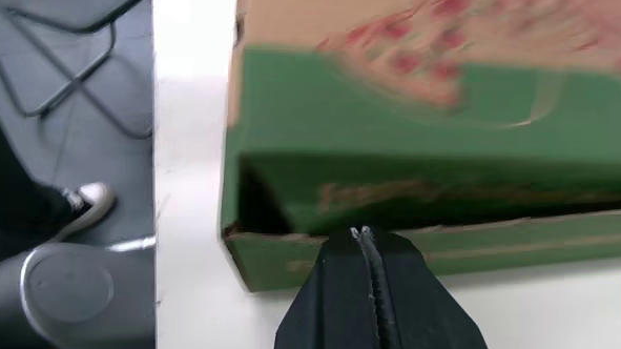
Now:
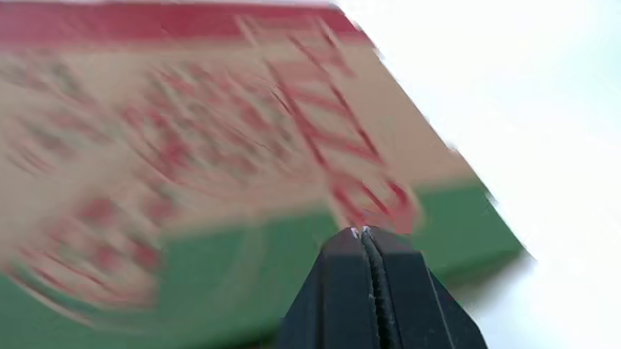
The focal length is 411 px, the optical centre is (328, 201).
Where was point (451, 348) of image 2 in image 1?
on the gripper
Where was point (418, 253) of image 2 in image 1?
on the gripper
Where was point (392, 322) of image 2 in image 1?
on the gripper
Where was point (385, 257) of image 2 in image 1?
on the gripper
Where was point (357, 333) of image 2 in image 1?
on the gripper
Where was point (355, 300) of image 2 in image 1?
on the gripper
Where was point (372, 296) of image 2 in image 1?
on the gripper
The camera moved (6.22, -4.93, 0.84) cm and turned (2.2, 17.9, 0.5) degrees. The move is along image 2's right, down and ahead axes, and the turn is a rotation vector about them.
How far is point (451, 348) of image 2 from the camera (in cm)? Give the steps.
Same point in image 1: it moves with the camera, so can't triangulate
Estimated depth ≈ 6.1 cm
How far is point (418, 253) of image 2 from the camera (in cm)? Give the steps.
Same point in image 1: it moves with the camera, so can't triangulate
Estimated depth ≈ 7.7 cm
